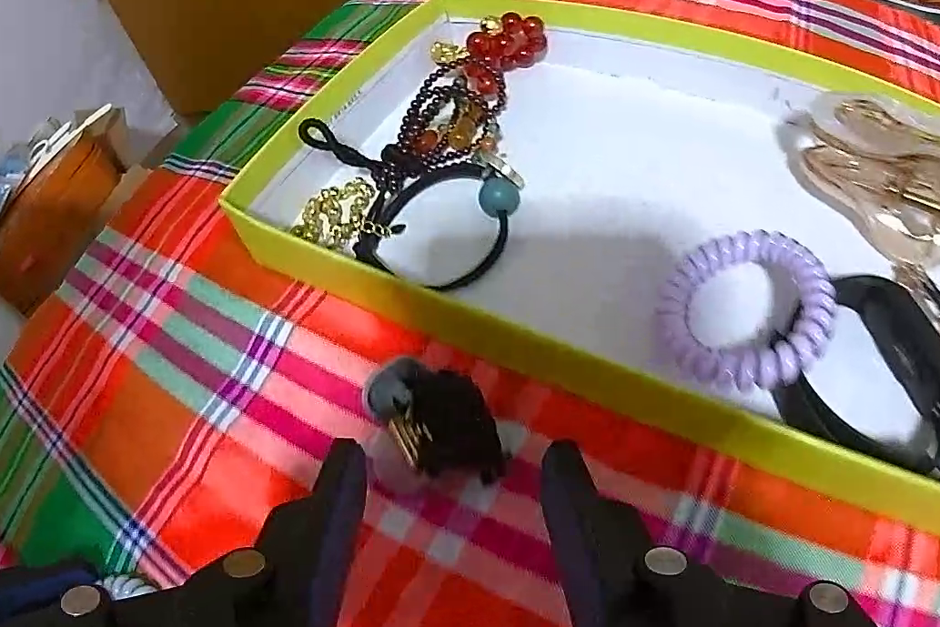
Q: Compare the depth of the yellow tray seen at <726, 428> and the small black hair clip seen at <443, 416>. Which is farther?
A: The small black hair clip
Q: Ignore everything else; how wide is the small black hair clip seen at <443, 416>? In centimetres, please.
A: 2.6 centimetres
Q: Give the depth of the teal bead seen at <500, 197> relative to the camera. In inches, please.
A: 6.9 inches
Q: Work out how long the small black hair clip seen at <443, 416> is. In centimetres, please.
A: 4.2 centimetres
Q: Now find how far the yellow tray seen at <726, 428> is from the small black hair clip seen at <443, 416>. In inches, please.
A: 2.7 inches
